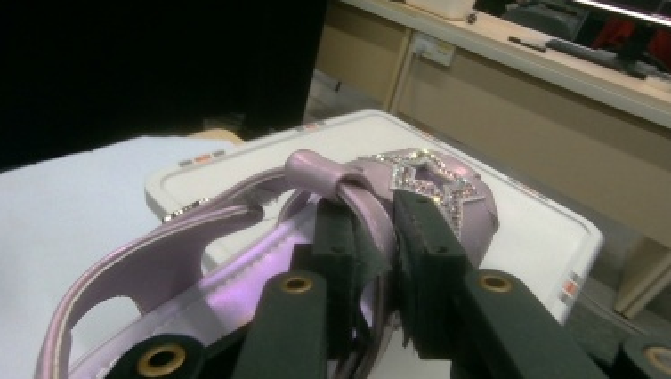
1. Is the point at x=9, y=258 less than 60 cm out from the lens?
yes
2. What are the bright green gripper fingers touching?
The fingers are black, not bright green; they're touching a shoe.
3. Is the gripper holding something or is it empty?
The gripper is holding part of a sandal between its jaws.
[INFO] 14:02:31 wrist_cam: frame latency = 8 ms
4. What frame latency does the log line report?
8 ms
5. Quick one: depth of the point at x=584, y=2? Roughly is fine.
approximately 146 cm
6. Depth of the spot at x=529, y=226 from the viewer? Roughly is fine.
approximately 29 cm
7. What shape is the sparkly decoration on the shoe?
A star.
